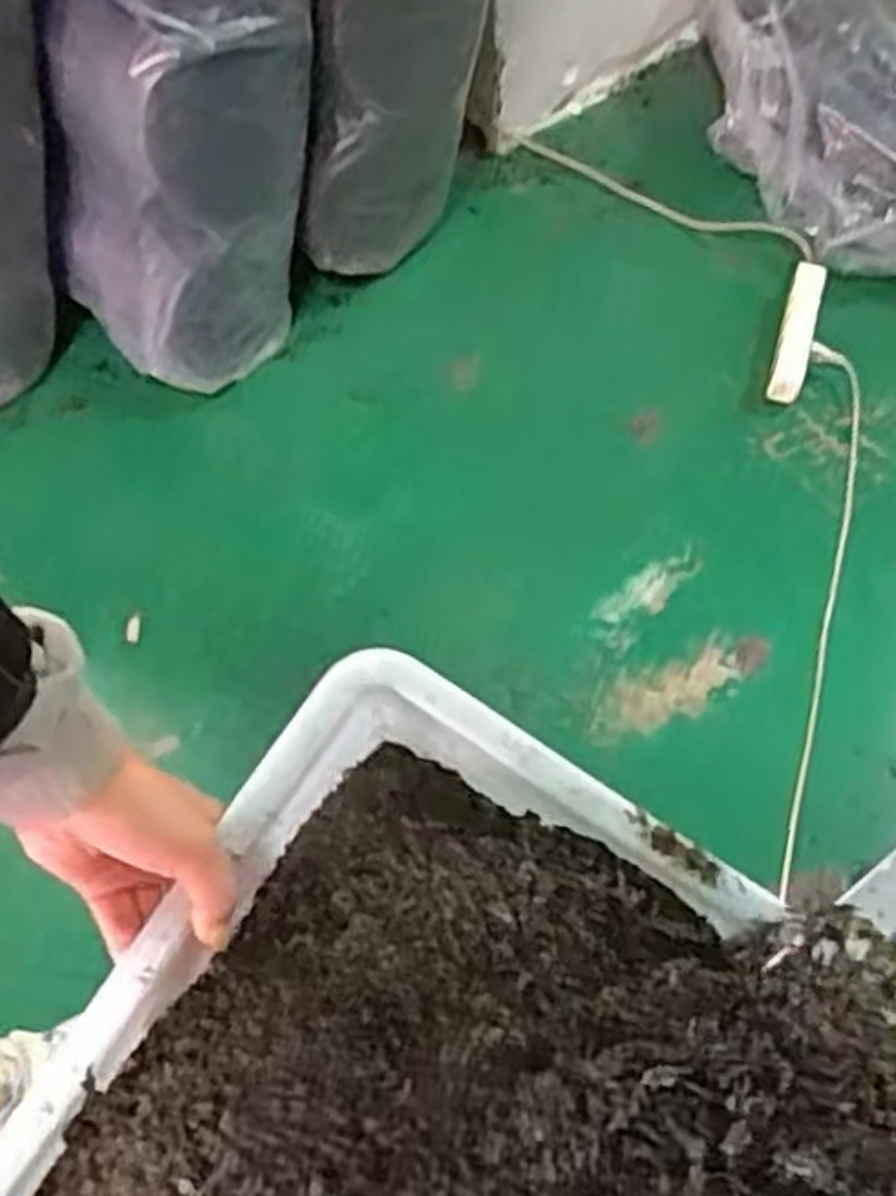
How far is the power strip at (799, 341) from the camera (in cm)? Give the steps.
Edge pixels: (812, 261), (779, 405)
Physical size ≈ 16.3 cm
Apparent size = √((812 - 779)² + (405 - 261)²) = 148 px
Focal length ≈ 1150 px
Distance from the camera = focal length × physical size / apparent size = 1150 × 16.3 / 148 = 126.7 cm
